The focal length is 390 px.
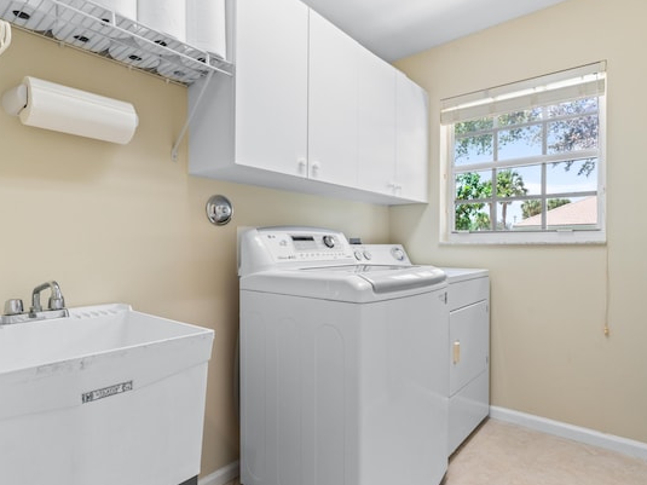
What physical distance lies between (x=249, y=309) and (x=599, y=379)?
6.41 feet

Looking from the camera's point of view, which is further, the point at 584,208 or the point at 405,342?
the point at 584,208

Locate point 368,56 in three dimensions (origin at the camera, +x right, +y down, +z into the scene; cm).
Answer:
(25, -102, 217)

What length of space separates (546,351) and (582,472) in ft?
2.11

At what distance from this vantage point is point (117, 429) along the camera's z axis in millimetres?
894

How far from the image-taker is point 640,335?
202 cm

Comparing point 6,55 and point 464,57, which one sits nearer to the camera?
point 6,55

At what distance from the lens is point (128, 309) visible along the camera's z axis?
142cm

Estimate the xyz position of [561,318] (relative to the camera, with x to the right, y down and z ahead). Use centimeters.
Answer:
(139, 45, 226)

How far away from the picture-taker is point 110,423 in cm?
88

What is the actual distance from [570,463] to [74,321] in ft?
7.65

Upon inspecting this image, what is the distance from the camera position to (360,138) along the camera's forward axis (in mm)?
2104

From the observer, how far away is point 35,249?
1.33 meters

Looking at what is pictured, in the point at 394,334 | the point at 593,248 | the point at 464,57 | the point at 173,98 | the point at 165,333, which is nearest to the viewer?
the point at 165,333

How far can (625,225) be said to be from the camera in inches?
81.1

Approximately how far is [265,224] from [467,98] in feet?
5.33

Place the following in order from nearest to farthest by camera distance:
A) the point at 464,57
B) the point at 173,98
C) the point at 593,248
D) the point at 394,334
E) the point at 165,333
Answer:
1. the point at 165,333
2. the point at 394,334
3. the point at 173,98
4. the point at 593,248
5. the point at 464,57

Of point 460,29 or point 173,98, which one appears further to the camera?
point 460,29

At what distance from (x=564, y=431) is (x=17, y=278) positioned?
2.72 meters

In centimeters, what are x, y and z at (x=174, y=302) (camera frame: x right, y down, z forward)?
(-63, 26, 169)

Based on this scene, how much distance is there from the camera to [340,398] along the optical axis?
1.36m

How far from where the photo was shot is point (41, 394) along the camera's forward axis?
79 cm

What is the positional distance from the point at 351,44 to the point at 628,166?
160cm
